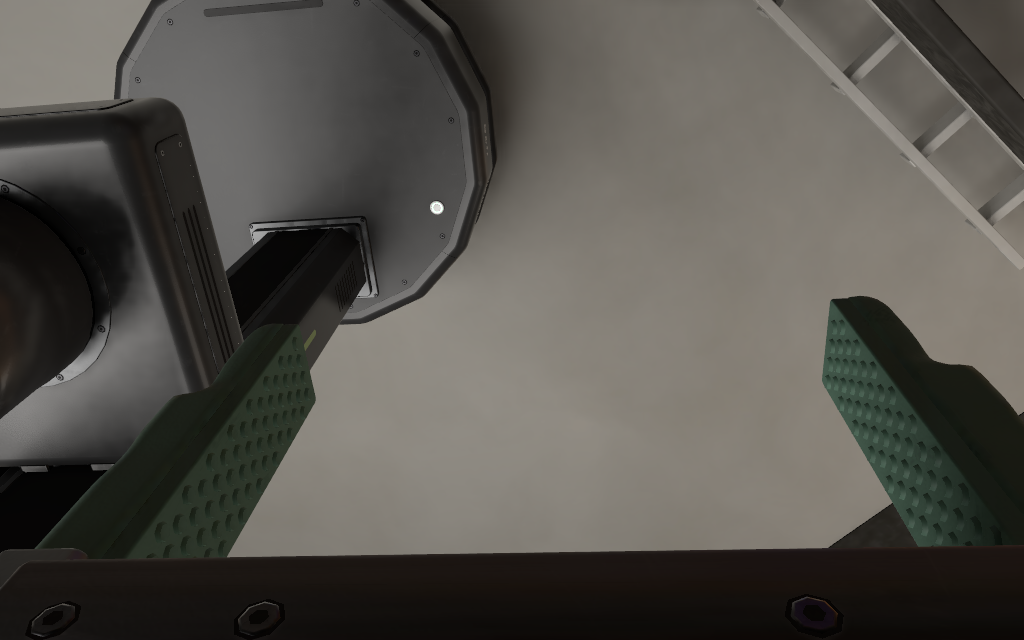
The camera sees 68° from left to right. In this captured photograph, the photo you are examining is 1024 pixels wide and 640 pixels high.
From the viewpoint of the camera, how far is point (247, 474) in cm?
13.5

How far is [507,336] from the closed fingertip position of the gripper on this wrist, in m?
1.322

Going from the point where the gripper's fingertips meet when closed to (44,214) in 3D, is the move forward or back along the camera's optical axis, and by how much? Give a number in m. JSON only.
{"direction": "forward", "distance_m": 0.342}

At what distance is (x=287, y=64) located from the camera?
1044 millimetres

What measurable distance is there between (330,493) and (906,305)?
1.241m

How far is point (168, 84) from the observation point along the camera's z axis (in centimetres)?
106.8

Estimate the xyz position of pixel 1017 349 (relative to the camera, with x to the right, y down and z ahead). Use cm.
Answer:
(94.7, 5.5, 141.8)

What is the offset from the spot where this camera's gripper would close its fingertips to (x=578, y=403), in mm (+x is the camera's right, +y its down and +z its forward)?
(125, 163, 1376)

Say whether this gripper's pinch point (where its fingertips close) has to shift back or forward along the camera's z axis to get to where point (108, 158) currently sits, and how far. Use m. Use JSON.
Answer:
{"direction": "forward", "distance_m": 0.324}

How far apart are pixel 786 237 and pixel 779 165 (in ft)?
0.439

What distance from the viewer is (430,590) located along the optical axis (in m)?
0.073

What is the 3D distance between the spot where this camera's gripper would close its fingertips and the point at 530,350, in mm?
1332

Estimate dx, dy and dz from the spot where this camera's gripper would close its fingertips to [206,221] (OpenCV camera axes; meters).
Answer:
(-0.242, -0.082, 0.412)

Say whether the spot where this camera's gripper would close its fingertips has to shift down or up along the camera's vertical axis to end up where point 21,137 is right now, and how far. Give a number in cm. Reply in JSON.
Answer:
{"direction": "up", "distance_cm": 12.4}

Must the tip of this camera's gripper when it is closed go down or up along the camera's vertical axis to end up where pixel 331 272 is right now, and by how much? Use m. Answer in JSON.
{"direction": "up", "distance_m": 0.070}

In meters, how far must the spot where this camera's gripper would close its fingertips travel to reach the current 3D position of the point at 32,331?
0.435

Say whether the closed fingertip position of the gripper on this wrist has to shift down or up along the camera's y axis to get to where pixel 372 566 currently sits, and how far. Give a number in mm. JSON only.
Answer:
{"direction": "down", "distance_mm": 18}

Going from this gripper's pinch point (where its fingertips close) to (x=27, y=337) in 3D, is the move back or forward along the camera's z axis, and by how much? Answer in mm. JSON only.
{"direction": "forward", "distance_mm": 303}

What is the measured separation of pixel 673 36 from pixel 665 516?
3.232 feet

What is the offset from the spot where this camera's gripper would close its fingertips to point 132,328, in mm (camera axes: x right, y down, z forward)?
(-281, -1, 378)
